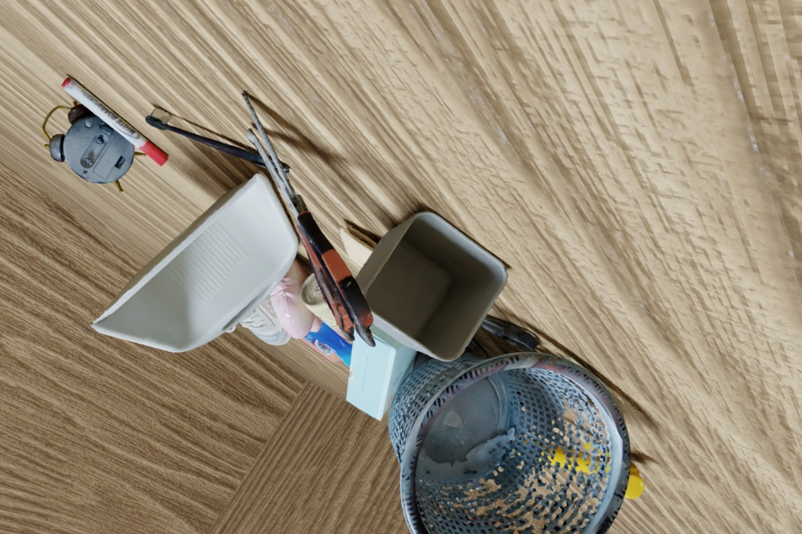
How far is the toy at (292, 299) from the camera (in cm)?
107.3
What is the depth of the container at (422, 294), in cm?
63.4
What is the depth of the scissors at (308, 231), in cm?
60.1
